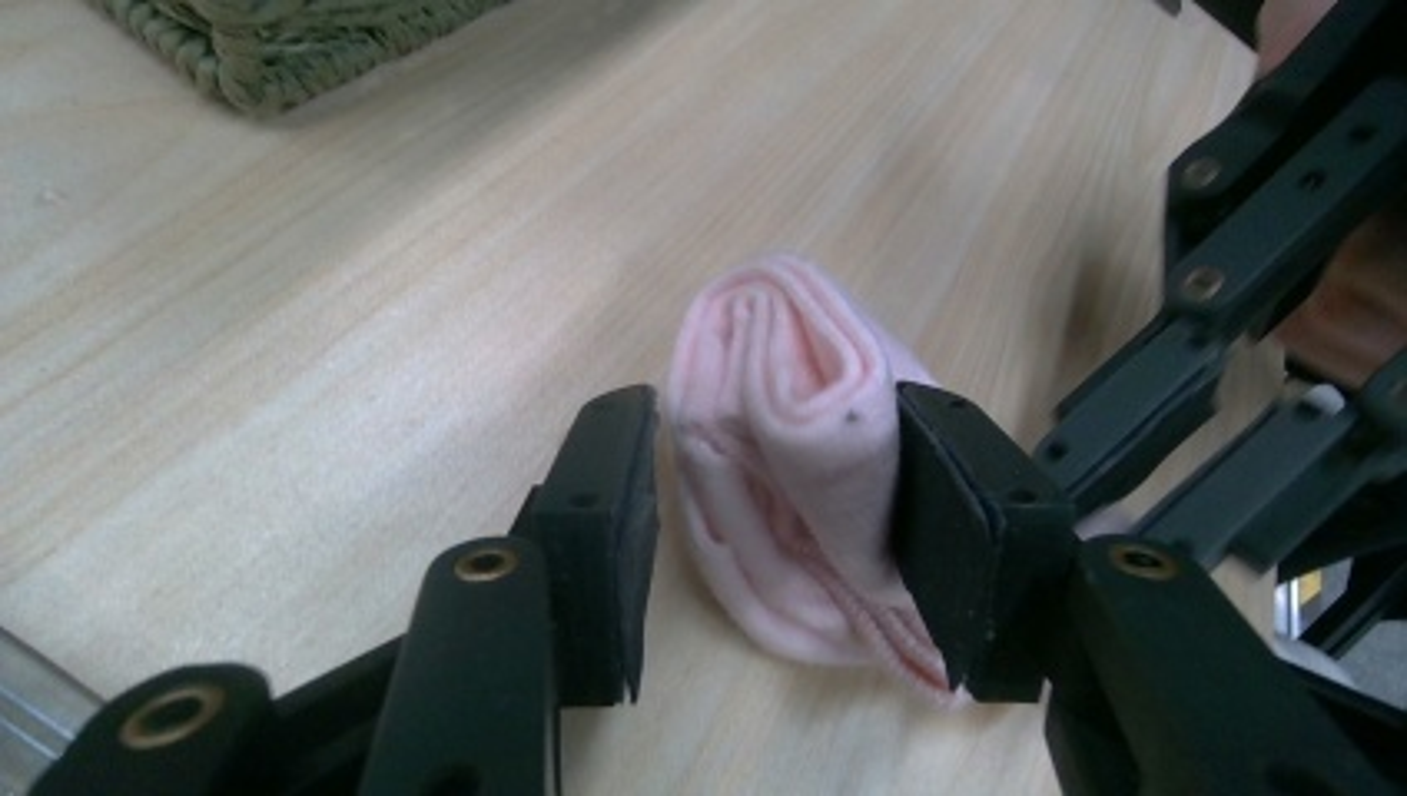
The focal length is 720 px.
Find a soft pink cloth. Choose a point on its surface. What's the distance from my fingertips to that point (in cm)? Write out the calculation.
Where the fingertips would meet: at (766, 445), depth ≈ 11.4 cm
Soft pink cloth: at (788, 369), depth ≈ 9.0 cm
Ahead = object depth − fingertip depth = 9.0 − 11.4 = -2.4 cm
Right of the fingertips ≈ 0.1 cm
Down from the fingertips ≈ -1.1 cm
Distance = √(ahead² + right² + down²) = √((-2.4)² + 0.1² + (-1.1)²) = 2.6 cm
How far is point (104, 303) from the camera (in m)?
0.102
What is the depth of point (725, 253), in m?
0.152
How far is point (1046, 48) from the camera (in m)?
0.259
